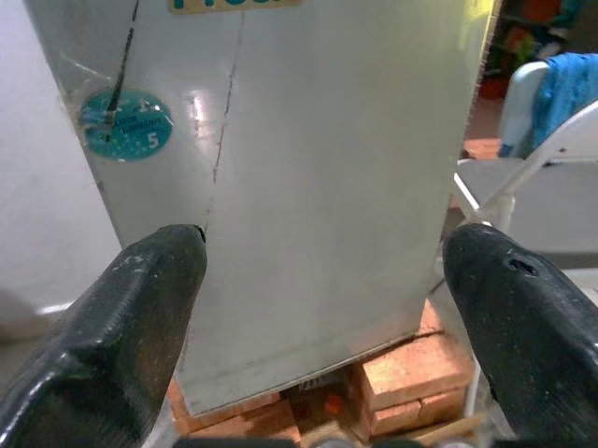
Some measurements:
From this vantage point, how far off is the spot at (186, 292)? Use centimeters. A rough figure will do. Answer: 9 centimeters.
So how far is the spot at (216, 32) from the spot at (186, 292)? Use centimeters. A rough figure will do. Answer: 33 centimeters.
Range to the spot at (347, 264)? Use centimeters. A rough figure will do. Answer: 59 centimeters.
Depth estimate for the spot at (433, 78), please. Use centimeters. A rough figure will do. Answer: 48 centimeters.
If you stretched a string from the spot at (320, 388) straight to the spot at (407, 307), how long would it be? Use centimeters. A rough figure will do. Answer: 33 centimeters.
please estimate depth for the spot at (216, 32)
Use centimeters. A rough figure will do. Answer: 35 centimeters.
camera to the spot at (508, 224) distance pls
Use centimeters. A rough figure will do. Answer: 68 centimeters.
